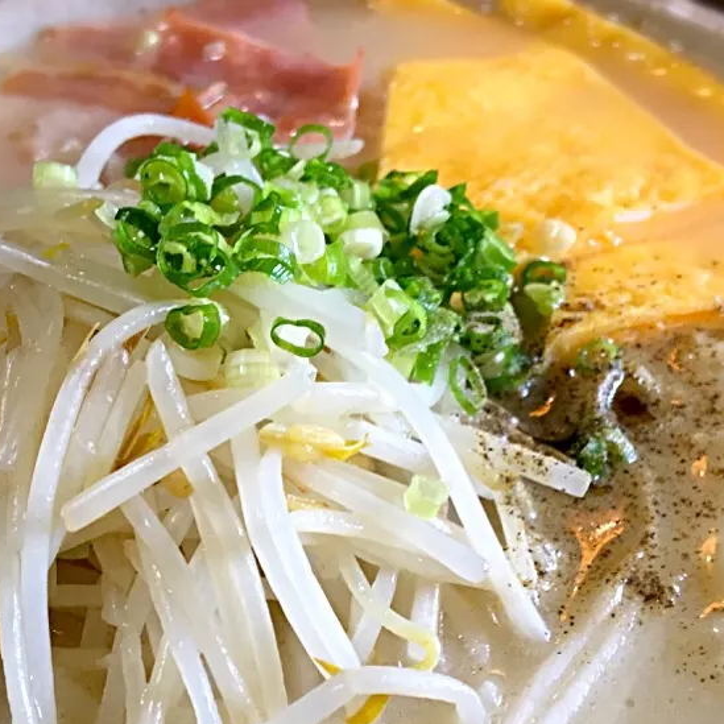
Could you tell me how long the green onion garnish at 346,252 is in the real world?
~2.9 in
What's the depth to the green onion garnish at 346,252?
~7.1 in
